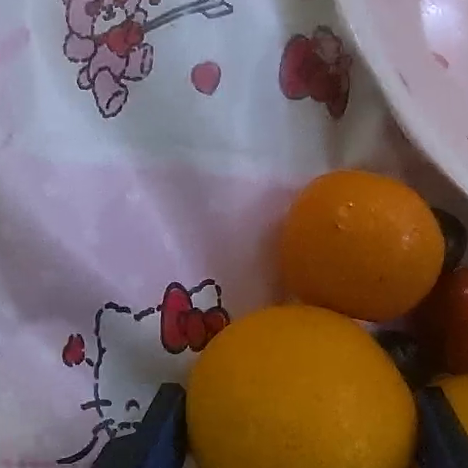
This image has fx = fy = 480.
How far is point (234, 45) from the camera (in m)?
0.127
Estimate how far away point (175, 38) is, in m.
0.120
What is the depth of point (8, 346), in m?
0.107
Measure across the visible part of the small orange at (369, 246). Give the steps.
True size ≈ 4.3 cm
Edges: (285, 221), (440, 268)
Size in the image = √((440 - 285)² + (268 - 221)²) = 162 px
